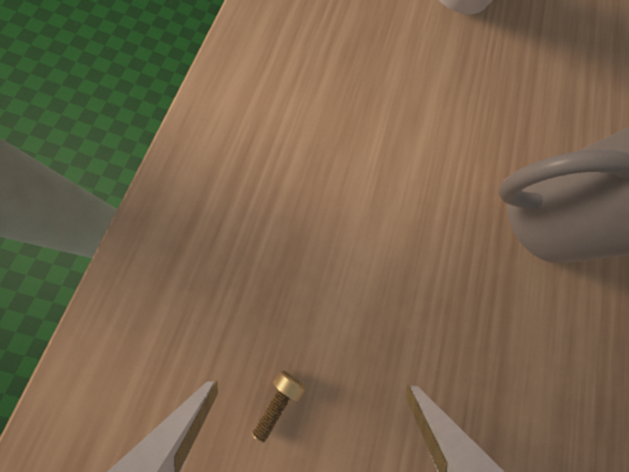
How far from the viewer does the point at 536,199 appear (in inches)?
6.79

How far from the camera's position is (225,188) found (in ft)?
0.547

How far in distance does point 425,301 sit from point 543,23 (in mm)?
261

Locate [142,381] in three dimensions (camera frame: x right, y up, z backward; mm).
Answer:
(-84, -70, -140)

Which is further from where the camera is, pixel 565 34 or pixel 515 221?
pixel 565 34

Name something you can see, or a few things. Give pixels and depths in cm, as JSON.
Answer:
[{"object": "bolt", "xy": [278, 404], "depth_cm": 13.9}, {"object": "mug", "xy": [573, 203], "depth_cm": 15.6}]

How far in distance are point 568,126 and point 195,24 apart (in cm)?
120.2

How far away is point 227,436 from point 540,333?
193 millimetres

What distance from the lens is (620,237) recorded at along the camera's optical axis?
0.475 feet

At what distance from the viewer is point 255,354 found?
15.1 centimetres

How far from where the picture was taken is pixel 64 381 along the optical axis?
13.5 centimetres

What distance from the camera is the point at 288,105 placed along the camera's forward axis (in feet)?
0.606

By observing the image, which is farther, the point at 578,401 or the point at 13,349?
the point at 13,349

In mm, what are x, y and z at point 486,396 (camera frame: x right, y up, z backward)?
(100, -93, -168)

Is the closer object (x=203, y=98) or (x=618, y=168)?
(x=618, y=168)

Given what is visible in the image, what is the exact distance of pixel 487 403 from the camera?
0.167m

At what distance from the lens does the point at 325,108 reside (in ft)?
0.620

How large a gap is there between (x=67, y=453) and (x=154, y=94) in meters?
1.062
